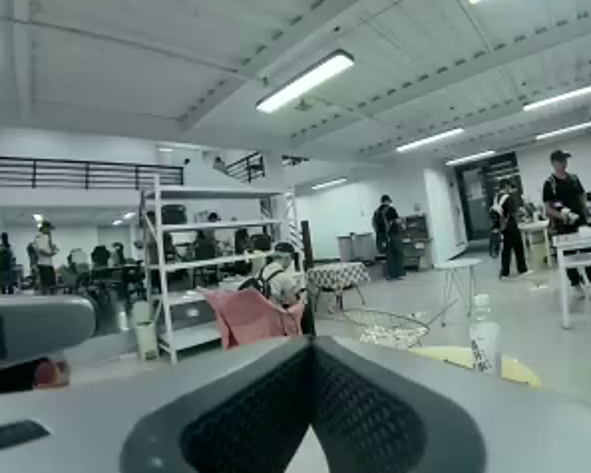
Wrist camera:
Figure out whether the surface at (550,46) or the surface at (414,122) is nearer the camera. It looks like the surface at (550,46) is nearer.
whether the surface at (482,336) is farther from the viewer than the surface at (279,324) Nope.
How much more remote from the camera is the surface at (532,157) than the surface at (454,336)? Around 1.81 meters, I think.
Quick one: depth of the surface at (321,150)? Somewhere near 5.20 meters.
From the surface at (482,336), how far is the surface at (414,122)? Roughly 5.11 meters in a straight line.
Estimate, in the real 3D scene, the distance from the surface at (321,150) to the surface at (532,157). Roughly 4.04 meters in a straight line.
